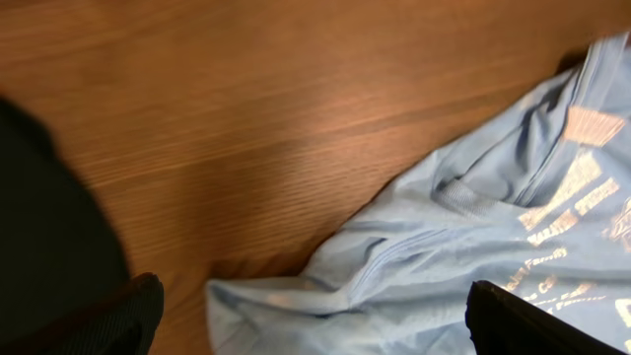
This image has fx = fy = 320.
(1) How far is the point at (91, 319) from the point at (187, 257) (mm)?
Solution: 228
(2) Report the depth value at the point at (91, 319). [mm]
Solution: 66
(3) distance camera the point at (307, 63)
[mm]
Solution: 282
(4) What distance is the point at (184, 87) from the camera at (mm)?
Solution: 278
(5) Can you tell how far the point at (485, 108) is from the camera (mm)?
Solution: 289
(6) How far does the point at (386, 270) lie from the point of view of this shot (mm)?
Solution: 288
(7) I'm checking: the point at (187, 257) further than 500 millimetres from the camera?
Solution: Nope
